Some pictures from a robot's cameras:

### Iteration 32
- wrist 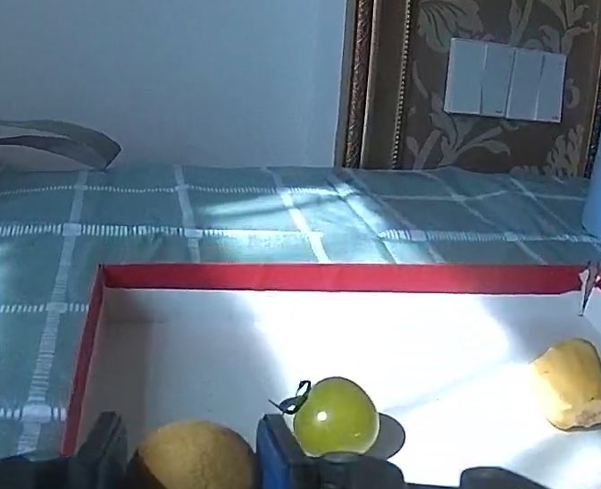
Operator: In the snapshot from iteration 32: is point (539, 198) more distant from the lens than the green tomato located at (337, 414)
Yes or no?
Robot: Yes
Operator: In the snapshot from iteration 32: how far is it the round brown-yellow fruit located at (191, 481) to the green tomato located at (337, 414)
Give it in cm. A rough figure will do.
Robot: About 14 cm.

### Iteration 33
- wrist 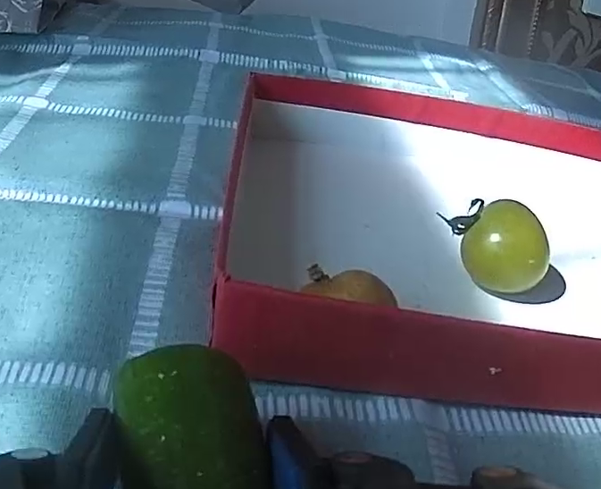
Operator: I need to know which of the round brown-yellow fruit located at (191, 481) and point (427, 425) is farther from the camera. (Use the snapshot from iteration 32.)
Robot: Point (427, 425), it's more distant.
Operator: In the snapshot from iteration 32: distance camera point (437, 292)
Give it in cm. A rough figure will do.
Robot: Estimated at 40 cm.
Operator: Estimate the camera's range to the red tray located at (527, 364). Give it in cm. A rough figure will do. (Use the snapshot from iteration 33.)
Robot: 19 cm or so.
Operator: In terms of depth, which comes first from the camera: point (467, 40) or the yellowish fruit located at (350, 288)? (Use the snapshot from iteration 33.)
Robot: The yellowish fruit located at (350, 288) is nearer.
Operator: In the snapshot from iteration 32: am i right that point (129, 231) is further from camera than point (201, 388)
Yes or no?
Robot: Yes
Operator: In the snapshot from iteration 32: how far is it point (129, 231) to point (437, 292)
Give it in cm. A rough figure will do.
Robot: approx 23 cm
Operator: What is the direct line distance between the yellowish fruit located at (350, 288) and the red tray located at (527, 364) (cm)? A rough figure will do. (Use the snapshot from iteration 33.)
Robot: Straight line: 6 cm.
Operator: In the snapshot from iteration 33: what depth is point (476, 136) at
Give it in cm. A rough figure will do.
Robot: Estimated at 35 cm.
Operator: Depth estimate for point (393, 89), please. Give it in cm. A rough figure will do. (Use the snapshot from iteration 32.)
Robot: Maybe 74 cm.
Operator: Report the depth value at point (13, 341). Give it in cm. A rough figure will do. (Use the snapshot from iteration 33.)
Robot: It's roughly 19 cm from the lens.
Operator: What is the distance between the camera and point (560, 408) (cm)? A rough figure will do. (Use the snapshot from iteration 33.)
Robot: About 20 cm from the camera.
